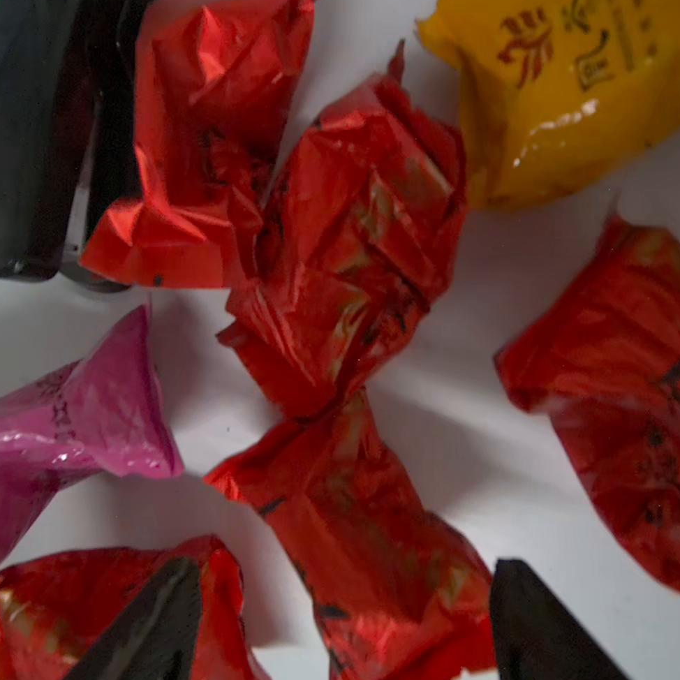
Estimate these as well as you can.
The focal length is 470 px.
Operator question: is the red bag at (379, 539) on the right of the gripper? Yes.
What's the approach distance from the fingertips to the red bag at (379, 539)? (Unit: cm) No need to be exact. 2 cm.
